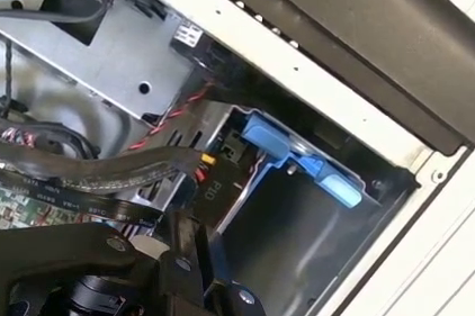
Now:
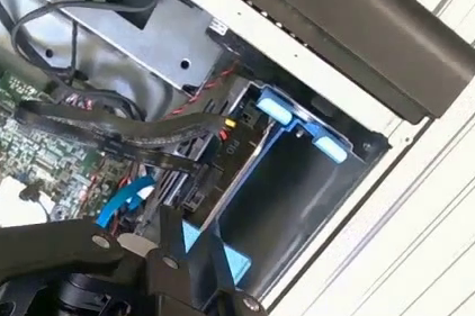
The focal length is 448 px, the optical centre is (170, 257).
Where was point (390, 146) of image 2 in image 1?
[417, 185]
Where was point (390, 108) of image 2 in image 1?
[417, 136]
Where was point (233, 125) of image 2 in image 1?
[212, 162]
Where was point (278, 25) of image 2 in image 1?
[275, 31]
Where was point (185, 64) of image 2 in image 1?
[144, 88]
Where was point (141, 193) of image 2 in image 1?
hidden
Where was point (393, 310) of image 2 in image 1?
out of view
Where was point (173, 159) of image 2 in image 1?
[133, 208]
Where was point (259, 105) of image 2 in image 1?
[246, 135]
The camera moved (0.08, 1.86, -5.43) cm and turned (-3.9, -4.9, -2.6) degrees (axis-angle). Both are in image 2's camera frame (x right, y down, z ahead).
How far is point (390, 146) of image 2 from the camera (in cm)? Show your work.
In image 1: (417, 185)
Lens distortion: small
With the camera's turn undone = (417, 185) rotated by (3.9, 4.9, 2.6) degrees = (477, 162)
Disparity in x = 477 - 390 = 87 px
Pixels from centre = 477 - 170 = 307 px
Depth = (focal length * move right - pixels from centre * move ahead) / disparity = (448 * 0.08 - 307 * (-5.43)) / 87 = (35.84 - (-1667.01)) / 87 = 1702.85 / 87 = 19.6 cm
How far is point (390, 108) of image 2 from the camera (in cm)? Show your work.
In image 1: (417, 136)
Lens distortion: small
With the camera's turn undone = (417, 136) rotated by (3.9, 4.9, 2.6) degrees = (482, 108)
Disparity in x = 482 - 390 = 92 px
Pixels from centre = 482 - 170 = 312 px
Depth = (focal length * move right - pixels from centre * move ahead) / disparity = (448 * 0.08 - 312 * (-5.43)) / 92 = (35.84 - (-1694.16)) / 92 = 1730 / 92 = 18.8 cm
